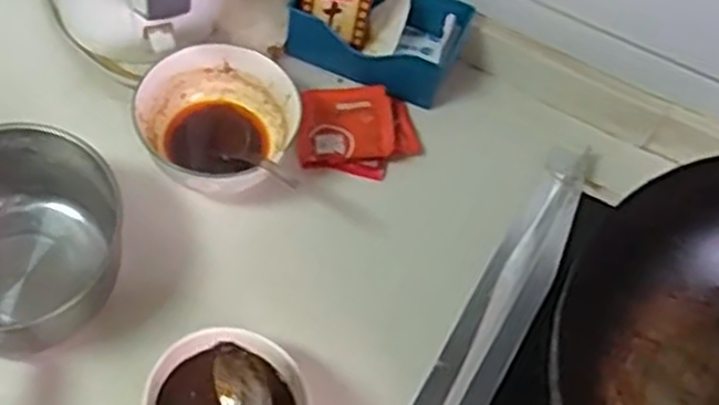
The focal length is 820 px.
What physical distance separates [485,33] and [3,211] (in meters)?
0.42

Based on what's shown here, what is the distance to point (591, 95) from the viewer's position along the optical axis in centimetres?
71.7

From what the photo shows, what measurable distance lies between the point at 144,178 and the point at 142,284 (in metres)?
0.08

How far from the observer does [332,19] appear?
0.69 meters

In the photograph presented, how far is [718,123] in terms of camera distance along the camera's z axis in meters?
0.69

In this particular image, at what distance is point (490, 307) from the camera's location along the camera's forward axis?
62.2cm

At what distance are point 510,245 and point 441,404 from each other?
13.9 centimetres

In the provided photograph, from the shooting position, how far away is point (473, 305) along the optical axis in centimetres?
62.6

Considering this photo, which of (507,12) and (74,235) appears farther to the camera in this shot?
(507,12)

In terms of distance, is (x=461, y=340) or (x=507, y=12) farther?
(x=507, y=12)

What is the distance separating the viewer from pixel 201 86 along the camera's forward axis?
0.65 metres

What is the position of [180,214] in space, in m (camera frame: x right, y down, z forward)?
(-0.132, 0.009, 0.588)

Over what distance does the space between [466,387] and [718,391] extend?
0.15m

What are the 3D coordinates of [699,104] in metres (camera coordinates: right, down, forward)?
(0.258, -0.078, 0.692)

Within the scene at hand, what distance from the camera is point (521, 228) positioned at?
2.147ft

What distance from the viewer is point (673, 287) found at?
0.55m

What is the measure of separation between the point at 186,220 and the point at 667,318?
320mm

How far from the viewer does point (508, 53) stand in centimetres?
72.3

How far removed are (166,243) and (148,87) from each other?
12.3 centimetres

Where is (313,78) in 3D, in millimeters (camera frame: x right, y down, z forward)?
(-42, -109, 715)

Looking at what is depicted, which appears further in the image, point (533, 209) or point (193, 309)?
point (533, 209)
